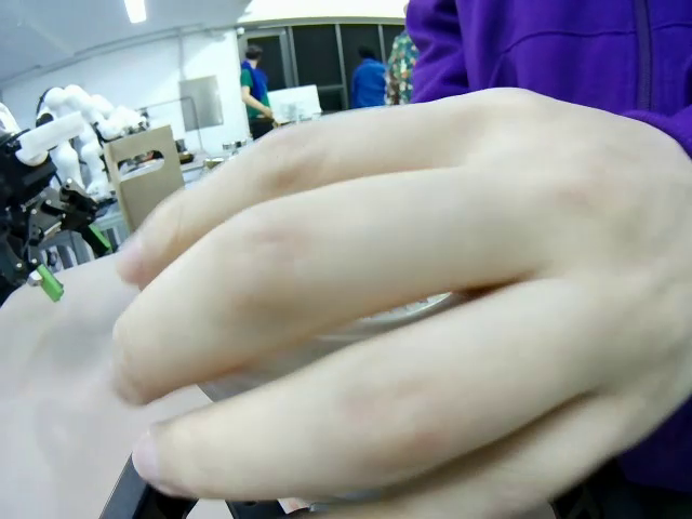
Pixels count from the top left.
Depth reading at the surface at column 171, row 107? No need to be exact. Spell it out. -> seventeen feet
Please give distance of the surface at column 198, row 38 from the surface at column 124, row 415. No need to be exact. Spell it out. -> twenty-one feet
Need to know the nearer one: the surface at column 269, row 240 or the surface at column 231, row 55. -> the surface at column 269, row 240
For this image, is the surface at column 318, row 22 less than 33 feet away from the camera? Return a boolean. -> true
